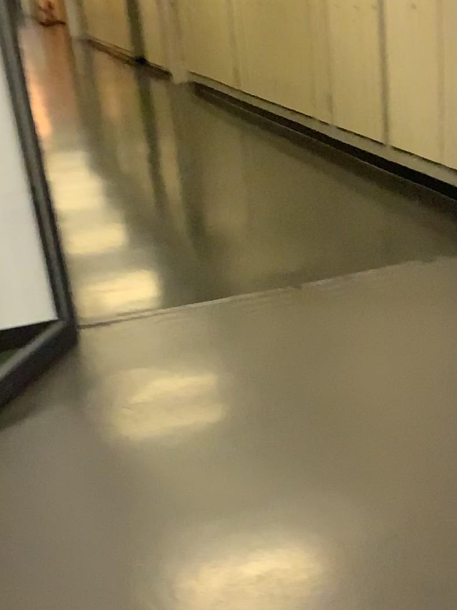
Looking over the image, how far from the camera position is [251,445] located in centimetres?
277

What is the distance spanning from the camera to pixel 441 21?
15.0 feet

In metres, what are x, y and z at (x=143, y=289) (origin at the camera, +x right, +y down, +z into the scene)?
(-0.40, -0.07, 4.34)

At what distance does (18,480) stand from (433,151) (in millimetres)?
2955

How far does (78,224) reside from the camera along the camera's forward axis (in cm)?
502

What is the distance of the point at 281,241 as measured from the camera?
174 inches

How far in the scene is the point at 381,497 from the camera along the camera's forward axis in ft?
7.95

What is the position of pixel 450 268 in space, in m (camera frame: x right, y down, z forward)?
(0.98, -0.16, 4.11)

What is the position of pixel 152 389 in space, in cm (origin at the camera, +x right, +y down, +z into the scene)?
(-27, 30, 326)

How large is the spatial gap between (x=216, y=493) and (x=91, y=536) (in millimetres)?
374

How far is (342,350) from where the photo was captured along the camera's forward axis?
342 centimetres

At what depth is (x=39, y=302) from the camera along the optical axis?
376 centimetres

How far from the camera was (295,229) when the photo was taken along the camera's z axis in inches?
177

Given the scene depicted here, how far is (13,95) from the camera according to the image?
140 inches
